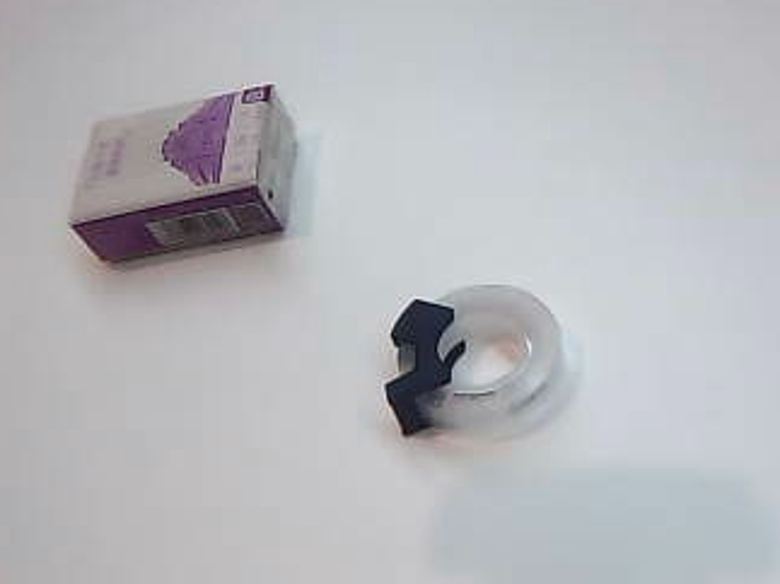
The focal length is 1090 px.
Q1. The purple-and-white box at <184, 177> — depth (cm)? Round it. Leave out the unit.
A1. 39

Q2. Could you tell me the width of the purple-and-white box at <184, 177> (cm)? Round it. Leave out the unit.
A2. 6

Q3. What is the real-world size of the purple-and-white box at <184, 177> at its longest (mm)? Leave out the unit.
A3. 82

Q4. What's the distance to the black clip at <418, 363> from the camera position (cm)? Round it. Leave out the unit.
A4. 32

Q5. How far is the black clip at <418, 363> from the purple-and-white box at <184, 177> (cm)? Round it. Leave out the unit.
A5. 13

